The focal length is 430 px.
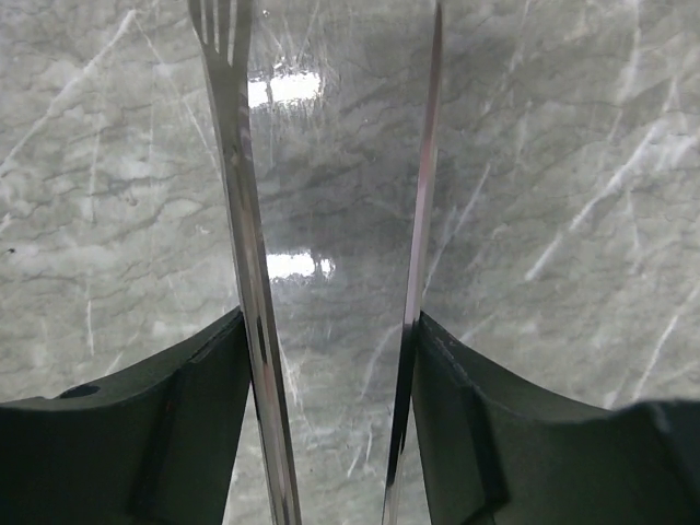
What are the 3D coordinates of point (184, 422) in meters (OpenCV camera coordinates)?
(-0.033, 0.032, 0.086)

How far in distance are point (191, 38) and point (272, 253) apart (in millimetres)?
91

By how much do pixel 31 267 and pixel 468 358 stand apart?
204 millimetres

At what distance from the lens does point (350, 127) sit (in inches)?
6.88

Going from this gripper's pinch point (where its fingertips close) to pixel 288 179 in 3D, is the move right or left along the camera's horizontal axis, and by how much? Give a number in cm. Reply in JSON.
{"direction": "left", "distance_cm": 2.0}

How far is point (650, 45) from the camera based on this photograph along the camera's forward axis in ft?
0.534

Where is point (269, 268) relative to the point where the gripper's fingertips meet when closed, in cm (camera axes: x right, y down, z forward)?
(-3.1, -1.6, 4.9)

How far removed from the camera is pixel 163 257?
0.196 metres

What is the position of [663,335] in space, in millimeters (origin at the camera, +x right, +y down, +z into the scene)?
(156, 35, 210)

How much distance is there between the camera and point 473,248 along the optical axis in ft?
0.636

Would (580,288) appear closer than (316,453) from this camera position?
Yes

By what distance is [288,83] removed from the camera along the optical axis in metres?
0.169

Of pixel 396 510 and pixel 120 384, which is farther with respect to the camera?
pixel 396 510

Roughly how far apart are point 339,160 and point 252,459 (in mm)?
174

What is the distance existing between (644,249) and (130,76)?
0.233 m

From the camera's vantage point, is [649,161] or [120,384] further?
[649,161]

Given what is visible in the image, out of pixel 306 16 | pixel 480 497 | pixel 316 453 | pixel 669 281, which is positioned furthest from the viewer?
pixel 316 453

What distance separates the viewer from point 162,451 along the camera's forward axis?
0.252ft

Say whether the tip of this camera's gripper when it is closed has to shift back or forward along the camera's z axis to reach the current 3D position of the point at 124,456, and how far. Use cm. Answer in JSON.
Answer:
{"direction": "back", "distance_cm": 8.6}

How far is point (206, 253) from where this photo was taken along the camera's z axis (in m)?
0.196

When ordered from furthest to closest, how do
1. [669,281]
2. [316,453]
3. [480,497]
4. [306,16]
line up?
[316,453] → [669,281] → [306,16] → [480,497]

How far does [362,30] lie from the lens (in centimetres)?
16.1

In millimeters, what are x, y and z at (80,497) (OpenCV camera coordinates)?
(-37, 32, 59)

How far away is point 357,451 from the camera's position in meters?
0.239

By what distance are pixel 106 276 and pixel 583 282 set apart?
0.224 meters

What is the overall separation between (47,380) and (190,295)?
3.82 inches

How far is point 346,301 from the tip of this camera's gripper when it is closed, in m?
0.055
